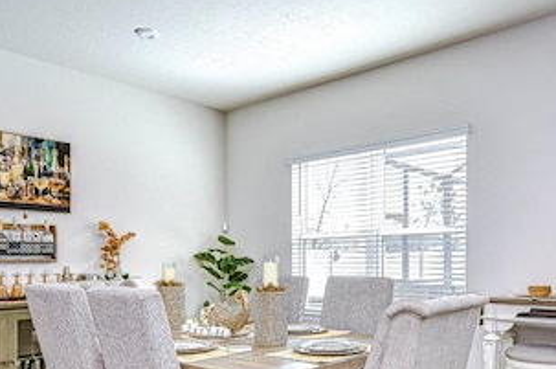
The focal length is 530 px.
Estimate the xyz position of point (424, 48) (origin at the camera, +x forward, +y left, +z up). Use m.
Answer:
(4.07, -1.12, 1.01)

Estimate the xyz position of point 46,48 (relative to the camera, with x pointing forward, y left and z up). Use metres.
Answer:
(4.30, 1.71, 0.99)

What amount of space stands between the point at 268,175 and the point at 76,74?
1.90 metres

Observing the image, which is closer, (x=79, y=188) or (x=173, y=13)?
(x=173, y=13)

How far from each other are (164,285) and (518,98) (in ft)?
8.63

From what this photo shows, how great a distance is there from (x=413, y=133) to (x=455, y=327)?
8.53 ft

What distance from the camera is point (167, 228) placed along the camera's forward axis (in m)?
5.24

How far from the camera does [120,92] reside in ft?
16.5

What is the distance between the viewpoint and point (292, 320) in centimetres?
343

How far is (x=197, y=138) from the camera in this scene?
5.61 meters

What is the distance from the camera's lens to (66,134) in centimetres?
464

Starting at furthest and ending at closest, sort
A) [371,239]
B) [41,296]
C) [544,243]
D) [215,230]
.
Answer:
[215,230], [371,239], [544,243], [41,296]

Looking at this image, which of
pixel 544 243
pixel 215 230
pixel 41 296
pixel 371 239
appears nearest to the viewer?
pixel 41 296

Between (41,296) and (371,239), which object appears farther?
(371,239)

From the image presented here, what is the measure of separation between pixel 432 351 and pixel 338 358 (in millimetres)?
500

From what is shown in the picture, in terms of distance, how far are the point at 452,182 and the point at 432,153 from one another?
0.30m

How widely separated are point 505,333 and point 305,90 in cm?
289

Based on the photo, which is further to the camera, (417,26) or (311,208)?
(311,208)

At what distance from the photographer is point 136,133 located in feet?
16.8

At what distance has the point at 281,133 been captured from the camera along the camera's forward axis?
5.29 metres

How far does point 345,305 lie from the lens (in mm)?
3204

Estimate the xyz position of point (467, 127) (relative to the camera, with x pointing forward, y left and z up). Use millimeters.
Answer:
(3842, -1383, 405)

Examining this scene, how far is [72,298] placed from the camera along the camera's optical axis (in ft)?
7.62
